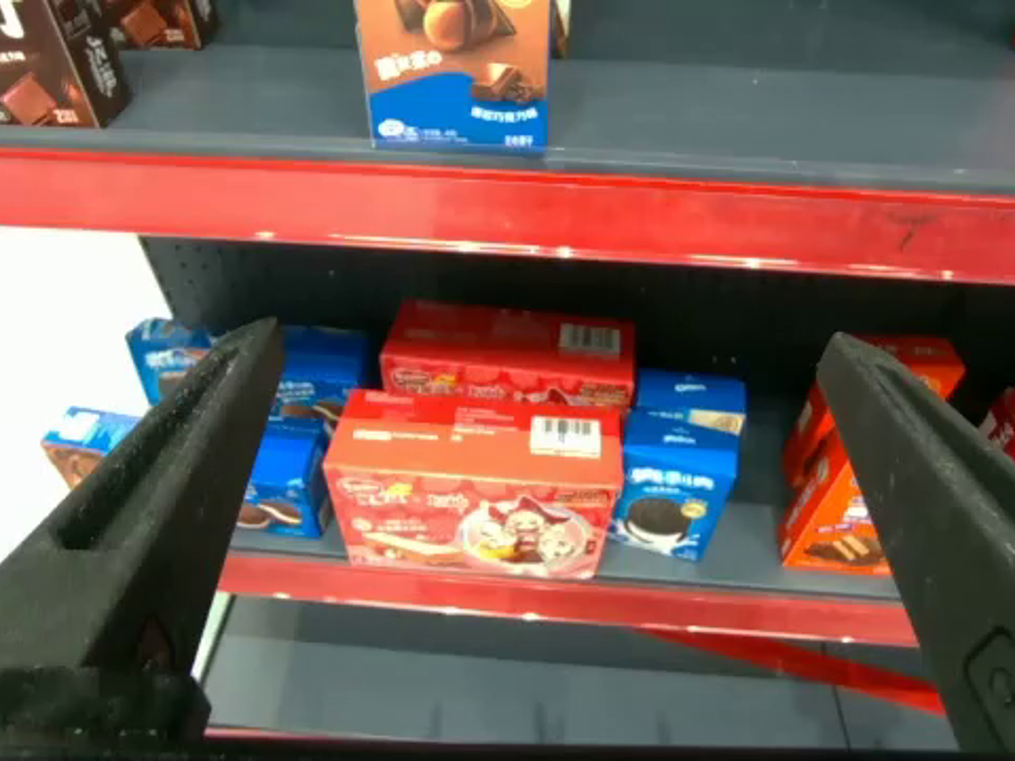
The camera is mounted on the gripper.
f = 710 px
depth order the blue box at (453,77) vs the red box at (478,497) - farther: The red box.
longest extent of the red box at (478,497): 225 millimeters.
